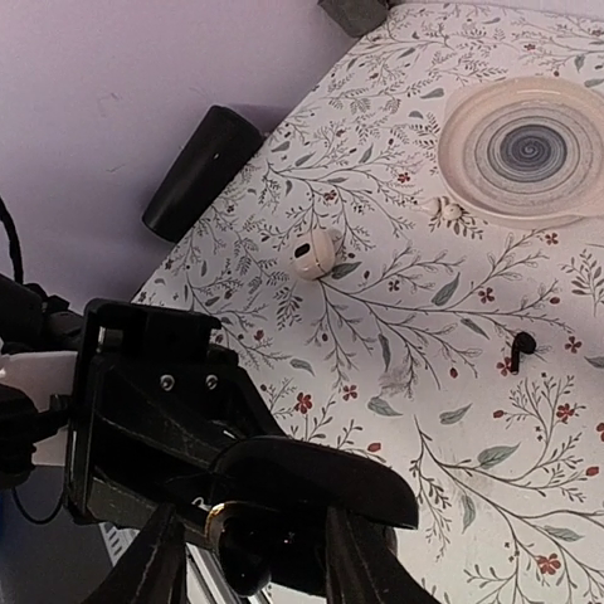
After giving the photo a quarter turn to the right, is the gripper below or above the small black earbud at <525, 345>? above
Suppose another picture is butted against this photo's right edge. Is the small black earbud at <525, 345> nearer that shared border than the opposite edge? yes
